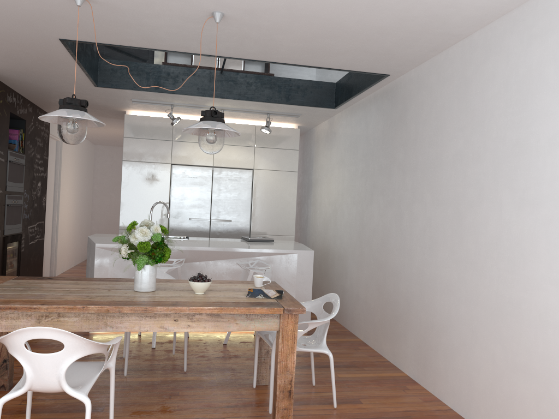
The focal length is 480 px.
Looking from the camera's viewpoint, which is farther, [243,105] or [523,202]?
[243,105]

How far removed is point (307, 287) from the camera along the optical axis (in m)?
4.96

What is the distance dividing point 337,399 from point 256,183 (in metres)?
3.92

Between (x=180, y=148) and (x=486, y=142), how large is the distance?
4444 millimetres

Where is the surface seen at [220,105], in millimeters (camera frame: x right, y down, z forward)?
(-714, -1265, 5889)

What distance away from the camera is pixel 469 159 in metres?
3.18

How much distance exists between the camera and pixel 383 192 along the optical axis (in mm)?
4531

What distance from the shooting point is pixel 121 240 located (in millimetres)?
2946

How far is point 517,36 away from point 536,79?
34 centimetres

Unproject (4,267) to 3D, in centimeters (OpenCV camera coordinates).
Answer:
(-314, 66, 553)

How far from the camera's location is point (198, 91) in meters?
5.41

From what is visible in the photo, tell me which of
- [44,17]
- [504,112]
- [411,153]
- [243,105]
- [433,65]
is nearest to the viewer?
[504,112]

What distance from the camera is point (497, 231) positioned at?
2866 millimetres

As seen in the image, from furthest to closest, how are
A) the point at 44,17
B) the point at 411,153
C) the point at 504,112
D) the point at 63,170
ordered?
the point at 63,170
the point at 411,153
the point at 44,17
the point at 504,112

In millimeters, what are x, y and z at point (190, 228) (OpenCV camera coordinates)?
(-1221, 258, 6621)

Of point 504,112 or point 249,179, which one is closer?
point 504,112

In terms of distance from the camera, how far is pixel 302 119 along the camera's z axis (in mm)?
6549

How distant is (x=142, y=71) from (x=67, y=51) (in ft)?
4.27

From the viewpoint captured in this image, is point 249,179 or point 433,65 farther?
point 249,179

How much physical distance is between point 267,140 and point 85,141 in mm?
4777

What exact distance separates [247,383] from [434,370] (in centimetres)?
135

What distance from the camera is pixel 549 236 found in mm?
2452

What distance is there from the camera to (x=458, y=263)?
3.25 m
